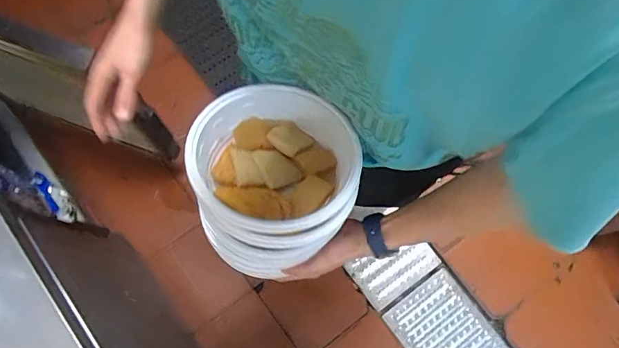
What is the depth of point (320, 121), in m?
0.411
